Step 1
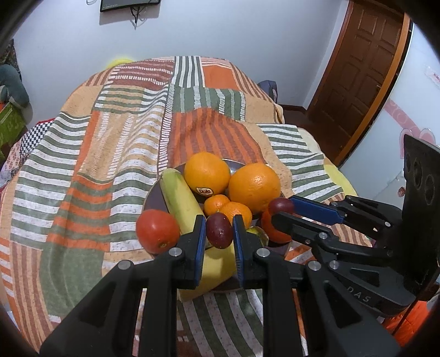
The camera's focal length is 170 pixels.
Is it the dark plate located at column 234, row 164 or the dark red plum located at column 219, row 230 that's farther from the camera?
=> The dark plate lies farther out.
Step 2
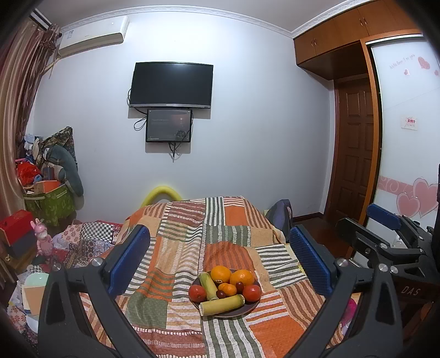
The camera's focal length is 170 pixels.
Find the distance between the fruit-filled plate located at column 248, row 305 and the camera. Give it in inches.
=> Maybe 12.8 inches.
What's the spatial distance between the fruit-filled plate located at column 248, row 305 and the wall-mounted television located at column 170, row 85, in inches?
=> About 60.3 inches, straight-line.
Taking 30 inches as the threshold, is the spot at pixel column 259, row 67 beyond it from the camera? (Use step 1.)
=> Yes
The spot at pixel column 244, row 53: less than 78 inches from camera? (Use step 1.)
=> Yes
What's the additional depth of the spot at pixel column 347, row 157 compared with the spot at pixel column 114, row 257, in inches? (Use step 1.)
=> Approximately 35.3 inches.
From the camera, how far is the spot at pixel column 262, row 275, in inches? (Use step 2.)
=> Its depth is about 17.6 inches.
